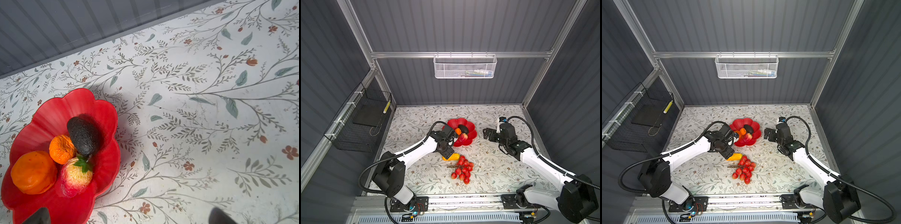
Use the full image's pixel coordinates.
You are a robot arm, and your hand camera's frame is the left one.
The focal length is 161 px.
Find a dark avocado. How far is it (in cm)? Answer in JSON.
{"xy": [84, 138], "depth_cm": 28.1}
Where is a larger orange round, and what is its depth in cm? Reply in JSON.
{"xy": [33, 171], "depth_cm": 27.8}
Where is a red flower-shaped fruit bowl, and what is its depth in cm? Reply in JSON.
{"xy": [57, 110], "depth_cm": 35.3}
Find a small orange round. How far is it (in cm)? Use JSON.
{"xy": [61, 149], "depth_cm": 30.0}
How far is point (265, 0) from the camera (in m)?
0.311
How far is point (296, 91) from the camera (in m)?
0.233
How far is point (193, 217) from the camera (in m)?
0.219
